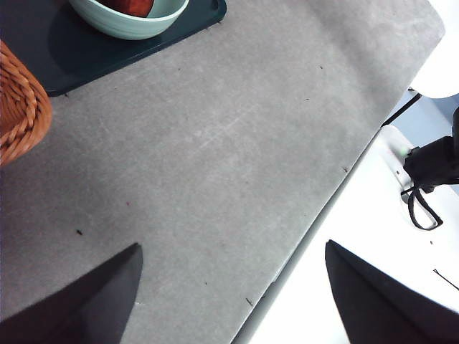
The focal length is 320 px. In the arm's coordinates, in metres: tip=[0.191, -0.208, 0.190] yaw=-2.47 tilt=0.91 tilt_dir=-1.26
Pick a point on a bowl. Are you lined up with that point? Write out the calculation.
Bowl: pixel (115, 21)
Where the gripper would land if it went straight down: (148, 299)
Error right in the picture ~ -0.067 m
Error up in the picture ~ 0.224 m
Picture right, in the arm's axes = (cos(yaw), sin(yaw)) = (cos(-2.47), sin(-2.47)) = (-0.783, -0.622)
Picture up, in the arm's axes = (-sin(yaw), cos(yaw)) = (0.622, -0.783)
Move = error right * picture right + error up * picture up = -0.067 * (-0.783, -0.622) + 0.224 * (0.622, -0.783) = (0.192, -0.134) m
Goal = tip + move = (0.191, -0.208) + (0.192, -0.134) = (0.383, -0.342) m
Length of the move = sqrt(0.192**2 + (-0.134)**2) = 0.234 m
Lined up (within 0.02 m)? 0.234 >= 0.02, so no
